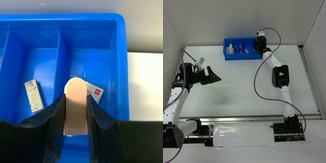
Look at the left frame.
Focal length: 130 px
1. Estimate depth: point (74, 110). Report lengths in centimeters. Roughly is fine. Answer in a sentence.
Point (74, 110) is at a depth of 13 centimeters.
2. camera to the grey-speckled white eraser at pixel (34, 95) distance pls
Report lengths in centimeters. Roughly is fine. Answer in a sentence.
The camera sees the grey-speckled white eraser at pixel (34, 95) at a depth of 22 centimeters.
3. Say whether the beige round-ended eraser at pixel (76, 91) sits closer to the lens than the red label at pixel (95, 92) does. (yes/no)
Yes.
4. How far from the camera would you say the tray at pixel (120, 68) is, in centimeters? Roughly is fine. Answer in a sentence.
The tray at pixel (120, 68) has a depth from the camera of 16 centimeters.
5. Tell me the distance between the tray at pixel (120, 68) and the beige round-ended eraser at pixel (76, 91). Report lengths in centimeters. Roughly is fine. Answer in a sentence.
As the crow flies, the tray at pixel (120, 68) to the beige round-ended eraser at pixel (76, 91) is 6 centimeters.
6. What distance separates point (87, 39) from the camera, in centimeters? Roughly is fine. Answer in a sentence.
The camera depth at point (87, 39) is 22 centimeters.
